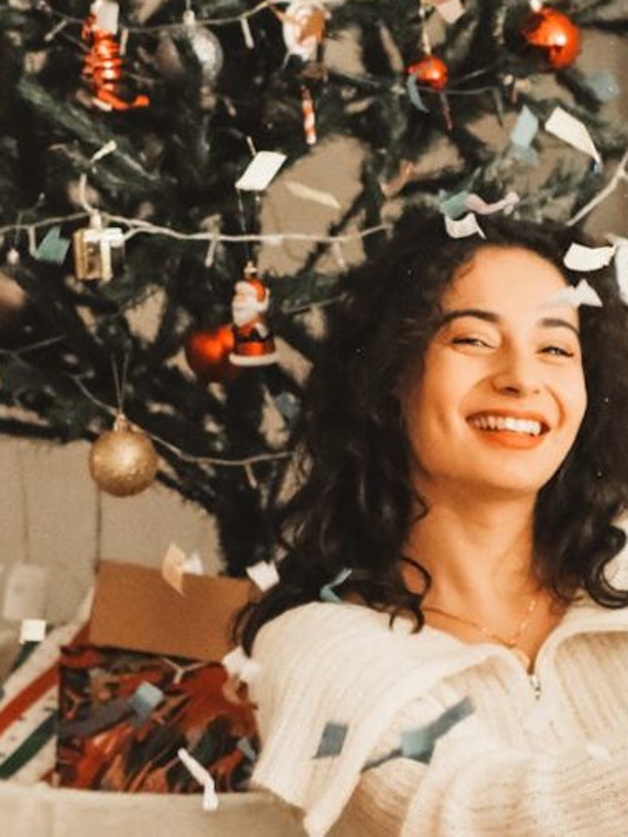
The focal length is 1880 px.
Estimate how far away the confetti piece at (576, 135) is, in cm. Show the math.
Opposite edges: (543, 123), (602, 161)
Physical size ≈ 6.9 cm
Size in pixels = sqrt((602 - 543)^2 + (161 - 123)^2) = 70 px
Depth = focal length * physical size / size in pixels = 1880 * 6.9 / 70 = 185.3 cm
